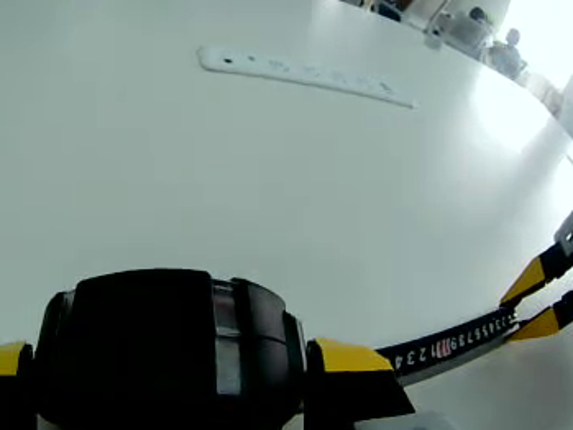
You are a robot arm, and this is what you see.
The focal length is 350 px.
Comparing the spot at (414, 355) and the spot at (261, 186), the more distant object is the spot at (261, 186).
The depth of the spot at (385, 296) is 22 cm.
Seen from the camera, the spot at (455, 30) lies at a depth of 336 cm.
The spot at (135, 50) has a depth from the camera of 31 cm.
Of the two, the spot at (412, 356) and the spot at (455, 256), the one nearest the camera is the spot at (412, 356).
